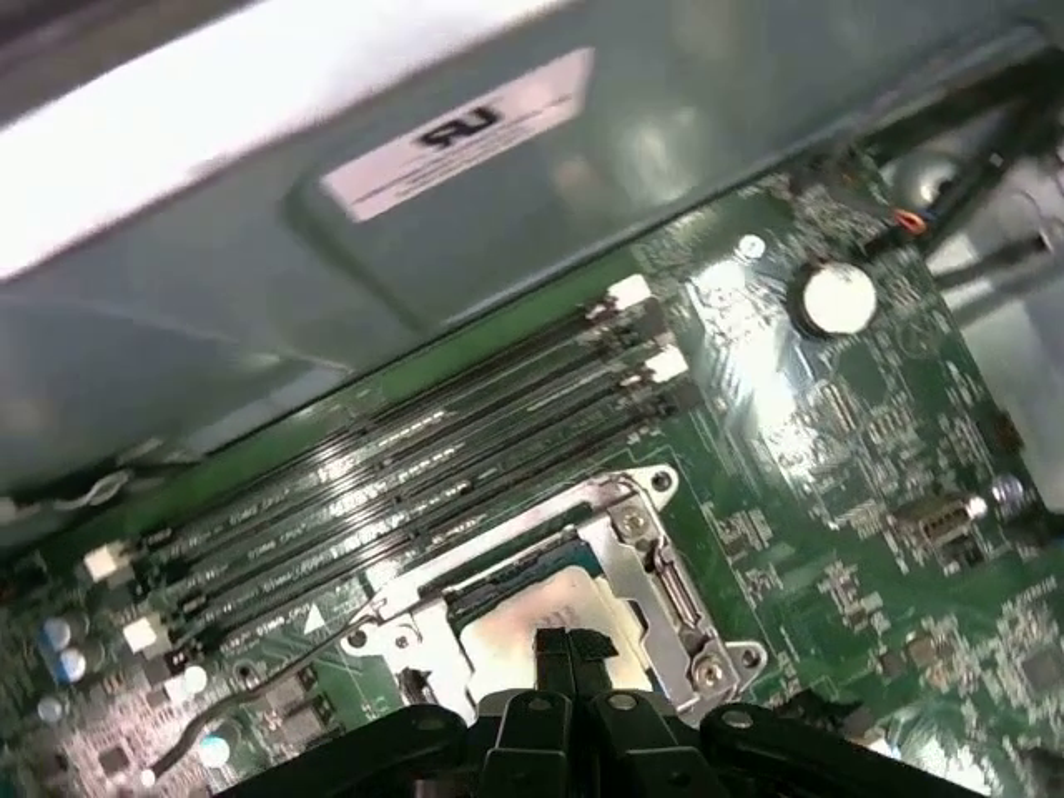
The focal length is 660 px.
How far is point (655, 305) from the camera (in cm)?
16.7
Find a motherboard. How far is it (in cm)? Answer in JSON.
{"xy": [729, 453], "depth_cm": 18.4}
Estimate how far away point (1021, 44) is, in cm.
18.2
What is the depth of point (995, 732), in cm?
18.7
